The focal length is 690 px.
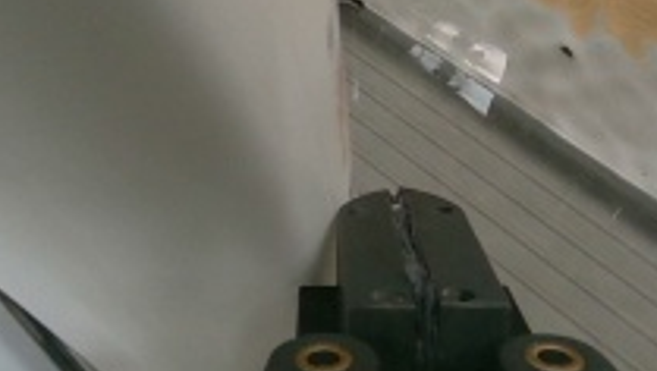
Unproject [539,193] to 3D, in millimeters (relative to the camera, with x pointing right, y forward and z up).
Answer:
(66, 214, -3)

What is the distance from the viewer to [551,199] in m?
0.21

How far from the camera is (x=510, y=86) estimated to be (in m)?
0.23

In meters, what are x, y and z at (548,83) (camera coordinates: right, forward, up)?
(0.069, 0.214, 0.032)

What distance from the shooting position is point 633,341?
0.616ft

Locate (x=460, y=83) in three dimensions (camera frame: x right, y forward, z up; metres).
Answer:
(0.046, 0.238, 0.035)

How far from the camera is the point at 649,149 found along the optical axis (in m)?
0.20

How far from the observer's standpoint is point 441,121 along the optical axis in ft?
0.76

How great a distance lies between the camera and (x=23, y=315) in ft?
0.68

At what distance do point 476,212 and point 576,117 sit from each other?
0.143ft

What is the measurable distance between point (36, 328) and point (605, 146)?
0.18 m

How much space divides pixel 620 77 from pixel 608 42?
0.037ft

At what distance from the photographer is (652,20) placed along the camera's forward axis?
0.549ft

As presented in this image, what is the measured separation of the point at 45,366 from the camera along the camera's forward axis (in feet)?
0.65

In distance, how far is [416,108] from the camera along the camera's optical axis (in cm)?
23.4
